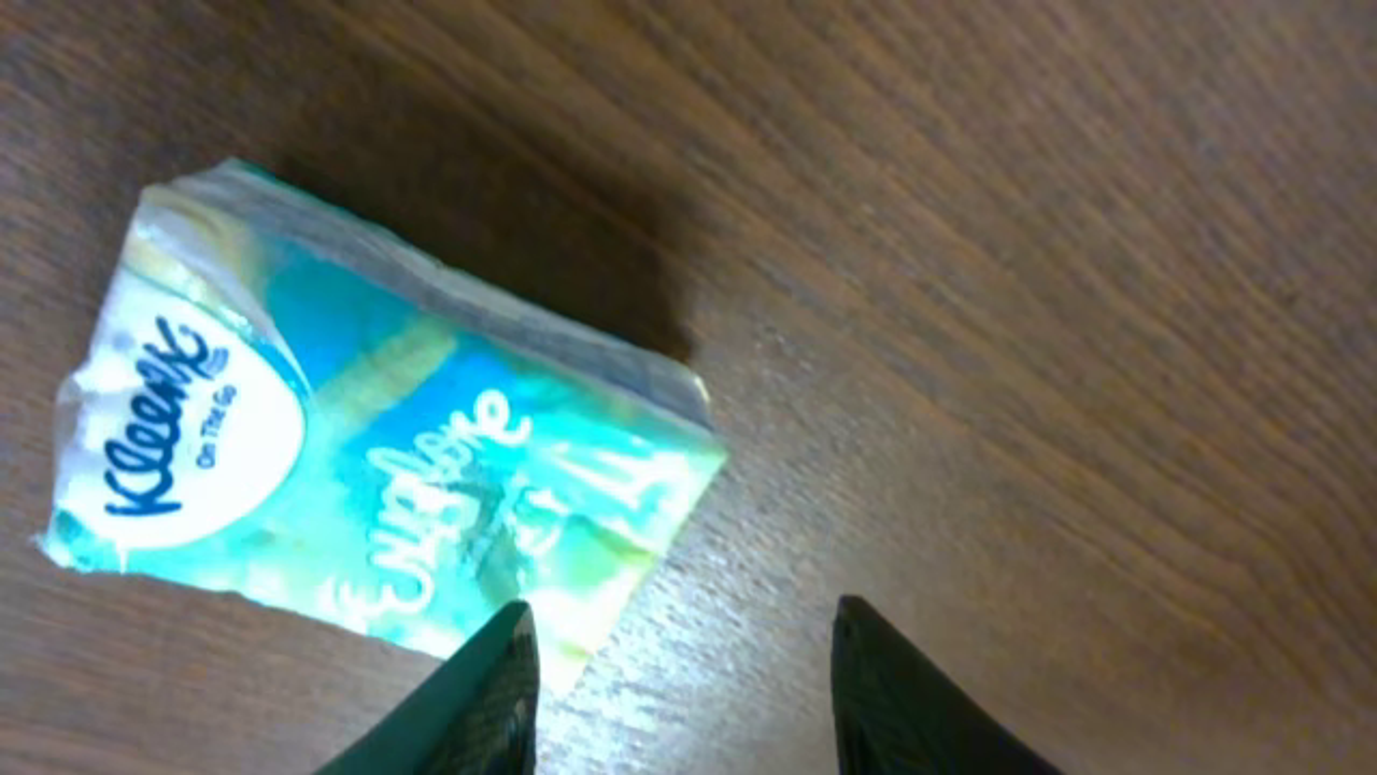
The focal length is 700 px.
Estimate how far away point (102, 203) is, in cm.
9.5
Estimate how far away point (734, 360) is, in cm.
12.0
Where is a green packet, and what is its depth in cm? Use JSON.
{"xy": [371, 451], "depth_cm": 8.7}
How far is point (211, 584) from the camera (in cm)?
9.0
